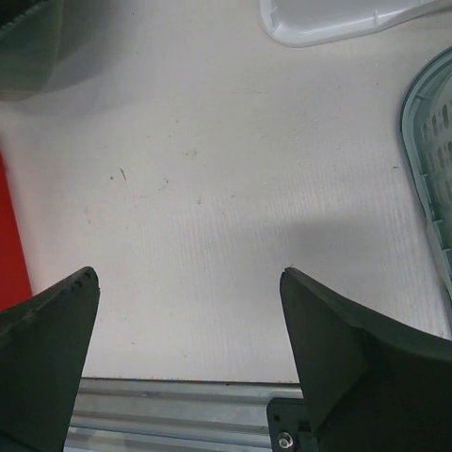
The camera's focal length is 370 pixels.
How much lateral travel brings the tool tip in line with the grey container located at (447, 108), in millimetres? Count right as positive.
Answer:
+150
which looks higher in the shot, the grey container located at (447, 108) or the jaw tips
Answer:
the grey container located at (447, 108)
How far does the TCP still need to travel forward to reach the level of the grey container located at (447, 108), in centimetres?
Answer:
10.7
